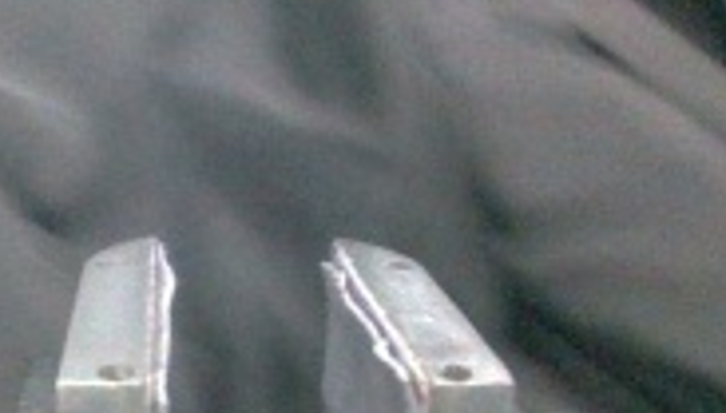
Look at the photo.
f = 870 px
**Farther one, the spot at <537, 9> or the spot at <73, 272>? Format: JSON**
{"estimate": "spot at <537, 9>"}

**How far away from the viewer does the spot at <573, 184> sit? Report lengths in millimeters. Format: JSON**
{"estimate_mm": 146}

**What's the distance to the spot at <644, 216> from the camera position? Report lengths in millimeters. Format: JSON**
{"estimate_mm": 140}

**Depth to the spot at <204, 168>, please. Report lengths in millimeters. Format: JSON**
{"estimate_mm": 148}

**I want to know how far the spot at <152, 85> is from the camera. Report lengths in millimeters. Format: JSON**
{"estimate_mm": 160}

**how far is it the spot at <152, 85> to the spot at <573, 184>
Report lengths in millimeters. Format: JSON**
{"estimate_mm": 75}

